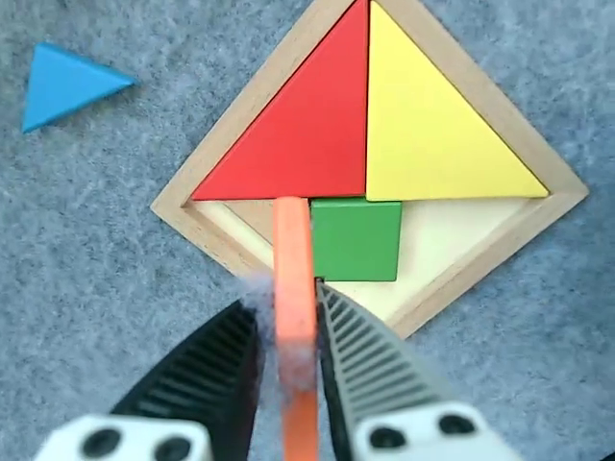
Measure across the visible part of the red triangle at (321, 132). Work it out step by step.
Actual span ~ 4.1 cm
Edges: (276, 95), (364, 169)
Span in the image = sqrt((364 - 276)**2 + (169 - 95)**2) = 115 px
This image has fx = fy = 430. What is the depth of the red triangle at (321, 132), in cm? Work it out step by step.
Distance from the camera = focal length * actual span / span in the image = 430 * 4.1 / 115 = 15.3 cm
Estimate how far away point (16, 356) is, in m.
0.21
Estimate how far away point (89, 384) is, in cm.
21.8
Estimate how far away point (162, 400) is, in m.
0.09
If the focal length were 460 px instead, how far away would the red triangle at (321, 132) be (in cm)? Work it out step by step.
Distance from the camera = focal length * actual span / span in the image = 460 * 4.1 / 115 = 16.4 cm
